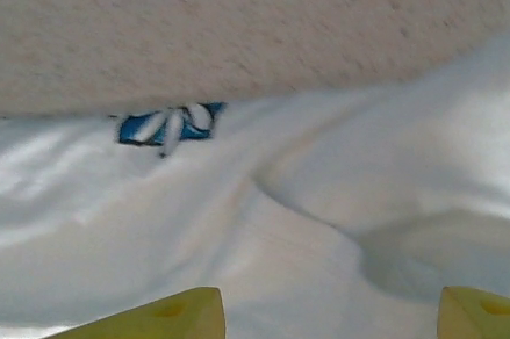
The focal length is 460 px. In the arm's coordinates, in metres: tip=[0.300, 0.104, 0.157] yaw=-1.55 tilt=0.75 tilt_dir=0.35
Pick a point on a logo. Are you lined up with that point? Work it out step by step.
Logo: pixel (166, 124)
Going straight down, the gripper lands at: (413, 277)
Gap right in the image: about -0.139 m
Gap up in the image: about 0.087 m
Image right, in the arm's axes = (cos(yaw), sin(yaw)) = (cos(-1.55), sin(-1.55)) = (0.021, -1.000)
Image up, in the arm's axes = (-sin(yaw), cos(yaw)) = (1.000, 0.021)
Move = gap right * image right + gap up * image up = -0.139 * (0.021, -1.000) + 0.087 * (1.000, 0.021) = (0.084, 0.141) m
Target = tip + move = (0.300, 0.104) + (0.084, 0.141) = (0.384, 0.245) m
Distance to move = sqrt(0.084^2 + 0.141^2) = 0.164 m
Lined up (within 0.02 m)? 0.164 >= 0.02, so no
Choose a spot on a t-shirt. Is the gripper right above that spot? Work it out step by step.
T-shirt: pixel (415, 195)
Going straight down, the gripper lands at: (413, 277)
Gap right in the image: about 0.004 m
Gap up in the image: about 0.041 m
Image right, in the arm's axes = (cos(yaw), sin(yaw)) = (cos(-1.55), sin(-1.55)) = (0.021, -1.000)
Image up, in the arm's axes = (-sin(yaw), cos(yaw)) = (1.000, 0.021)
Move = gap right * image right + gap up * image up = 0.004 * (0.021, -1.000) + 0.041 * (1.000, 0.021) = (0.041, -0.003) m
Target = tip + move = (0.300, 0.104) + (0.041, -0.003) = (0.341, 0.101) m
Distance to move = sqrt(0.041^2 + (-0.003)^2) = 0.041 m
Lined up (within 0.02 m)? 0.041 >= 0.02, so no
